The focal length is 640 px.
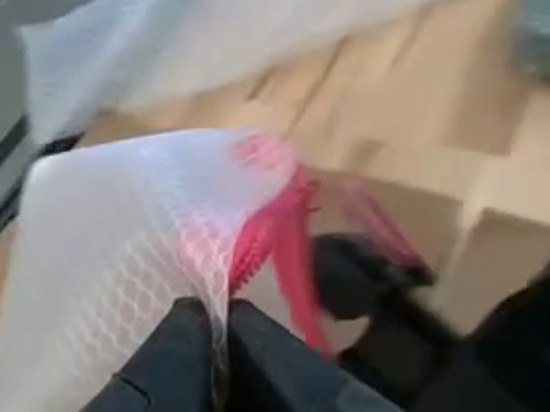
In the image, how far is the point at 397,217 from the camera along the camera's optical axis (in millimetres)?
368

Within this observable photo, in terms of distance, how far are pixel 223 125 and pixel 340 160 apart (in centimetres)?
8.7

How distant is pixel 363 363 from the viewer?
0.241 meters

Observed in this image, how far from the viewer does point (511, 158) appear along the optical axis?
1.254 ft

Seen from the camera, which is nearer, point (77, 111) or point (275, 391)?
point (275, 391)

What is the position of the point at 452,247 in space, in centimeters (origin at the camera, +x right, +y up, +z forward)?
(8.9, -2.2, 35.0)

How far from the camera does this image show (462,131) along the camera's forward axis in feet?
1.315

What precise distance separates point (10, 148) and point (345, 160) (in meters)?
1.796

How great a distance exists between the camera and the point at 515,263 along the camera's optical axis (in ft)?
1.109

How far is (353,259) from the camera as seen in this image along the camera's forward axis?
0.246 metres

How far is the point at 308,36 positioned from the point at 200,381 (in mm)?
426

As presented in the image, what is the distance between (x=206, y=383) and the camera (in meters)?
0.075

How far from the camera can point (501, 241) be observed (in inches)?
13.69

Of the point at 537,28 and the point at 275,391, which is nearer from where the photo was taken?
the point at 275,391

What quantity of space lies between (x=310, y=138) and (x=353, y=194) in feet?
0.182

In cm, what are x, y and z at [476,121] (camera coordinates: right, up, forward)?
(11.5, 4.9, 40.3)

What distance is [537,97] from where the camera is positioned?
0.407m

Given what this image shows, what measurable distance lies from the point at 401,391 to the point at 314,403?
0.172 meters

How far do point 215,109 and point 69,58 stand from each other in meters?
0.138

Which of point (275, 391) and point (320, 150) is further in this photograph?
point (320, 150)

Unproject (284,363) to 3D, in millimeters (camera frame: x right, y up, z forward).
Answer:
(1, -19, 80)
